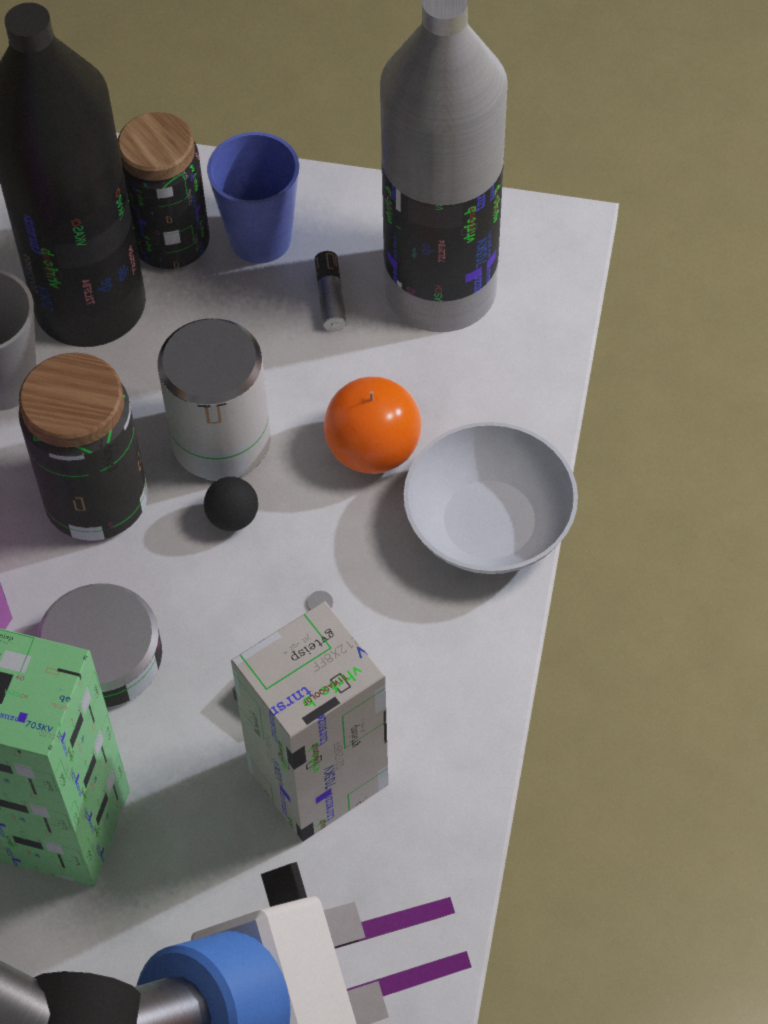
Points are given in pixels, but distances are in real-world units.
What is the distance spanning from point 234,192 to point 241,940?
776 millimetres

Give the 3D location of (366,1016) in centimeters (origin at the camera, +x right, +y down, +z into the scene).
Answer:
(-0.9, 26.4, 112.6)

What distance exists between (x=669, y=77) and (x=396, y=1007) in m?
1.50

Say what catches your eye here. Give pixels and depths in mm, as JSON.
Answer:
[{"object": "can", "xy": [215, 398], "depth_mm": 1500}, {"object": "jar", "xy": [83, 446], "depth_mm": 1463}]

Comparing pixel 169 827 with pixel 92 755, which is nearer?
pixel 92 755

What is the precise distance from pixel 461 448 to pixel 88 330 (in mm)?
303

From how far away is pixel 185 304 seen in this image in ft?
5.50

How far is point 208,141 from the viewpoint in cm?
254.3

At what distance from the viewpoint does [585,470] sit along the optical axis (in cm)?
230.2

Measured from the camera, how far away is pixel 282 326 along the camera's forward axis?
166.4 cm

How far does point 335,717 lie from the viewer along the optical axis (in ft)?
4.34

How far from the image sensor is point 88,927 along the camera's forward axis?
4.654 ft

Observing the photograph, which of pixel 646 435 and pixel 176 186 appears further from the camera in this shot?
pixel 646 435

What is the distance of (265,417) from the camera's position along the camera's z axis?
1.57 metres

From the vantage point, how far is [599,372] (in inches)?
93.17

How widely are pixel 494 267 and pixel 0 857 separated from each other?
572 millimetres

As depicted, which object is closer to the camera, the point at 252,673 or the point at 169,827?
the point at 252,673

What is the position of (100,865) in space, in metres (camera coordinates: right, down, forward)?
(-0.189, 0.236, 1.434)
